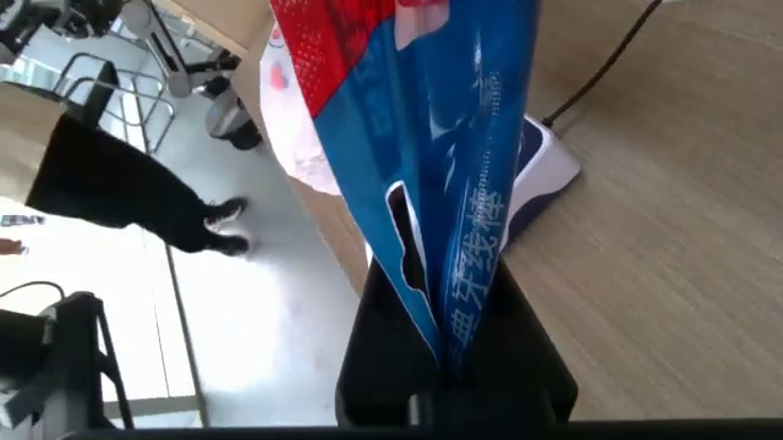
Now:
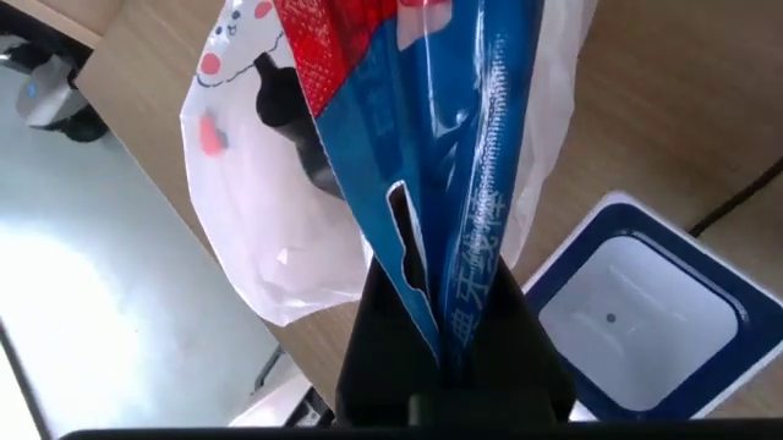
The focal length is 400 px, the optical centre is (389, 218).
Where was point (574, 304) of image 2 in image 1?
hidden
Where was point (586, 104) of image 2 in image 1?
hidden
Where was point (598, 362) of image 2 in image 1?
hidden
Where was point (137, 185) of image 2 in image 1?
[276, 184]
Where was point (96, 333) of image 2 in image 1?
[235, 298]
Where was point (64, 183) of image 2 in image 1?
[228, 183]
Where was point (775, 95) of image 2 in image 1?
[630, 26]
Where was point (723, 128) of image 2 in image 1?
[595, 52]
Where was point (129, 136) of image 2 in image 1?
[254, 108]
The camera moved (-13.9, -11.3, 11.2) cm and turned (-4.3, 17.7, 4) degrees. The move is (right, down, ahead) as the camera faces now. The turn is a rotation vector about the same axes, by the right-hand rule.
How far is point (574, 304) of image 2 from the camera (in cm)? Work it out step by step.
In image 1: hidden, so can't triangulate
Depth by eye: about 18.3 cm
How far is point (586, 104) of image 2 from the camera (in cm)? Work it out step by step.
In image 1: hidden, so can't triangulate
Depth by eye: about 25.5 cm
